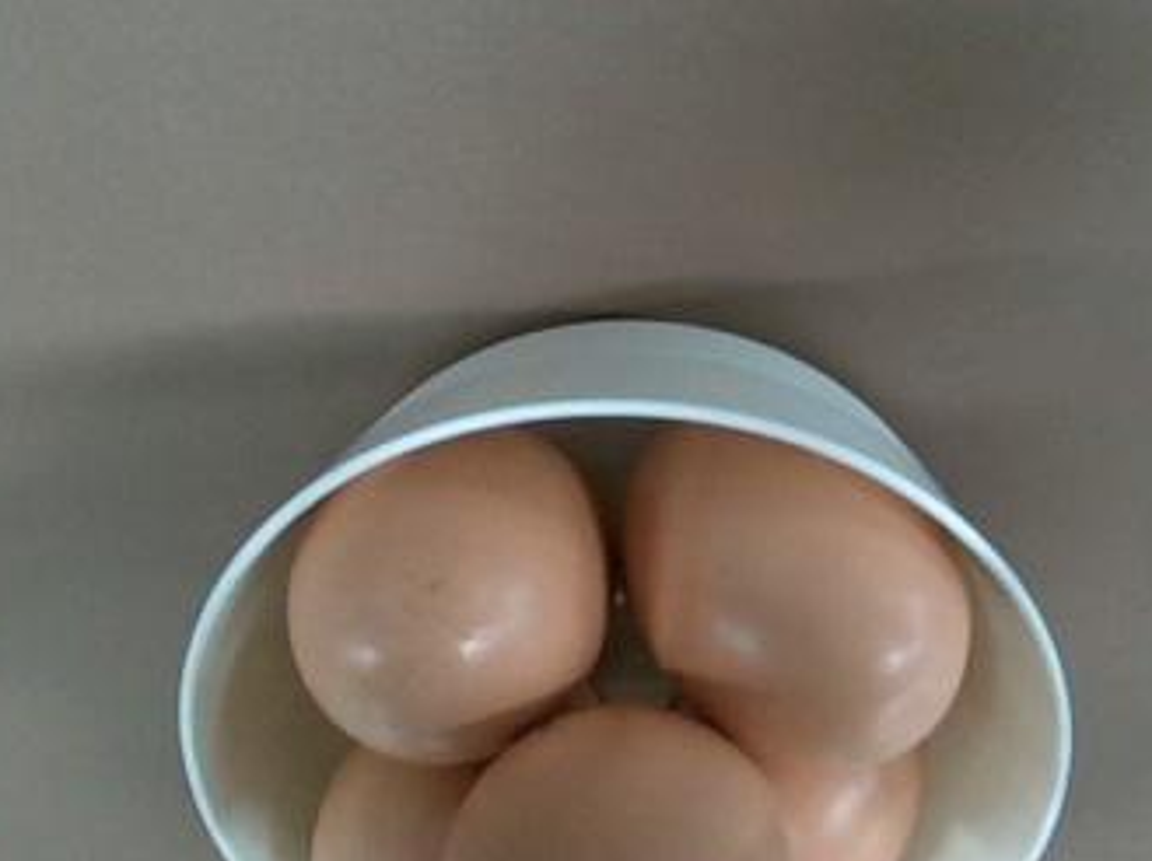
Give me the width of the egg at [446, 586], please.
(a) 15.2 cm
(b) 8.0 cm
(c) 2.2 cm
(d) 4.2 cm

d

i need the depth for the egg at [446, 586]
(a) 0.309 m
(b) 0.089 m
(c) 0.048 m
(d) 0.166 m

d

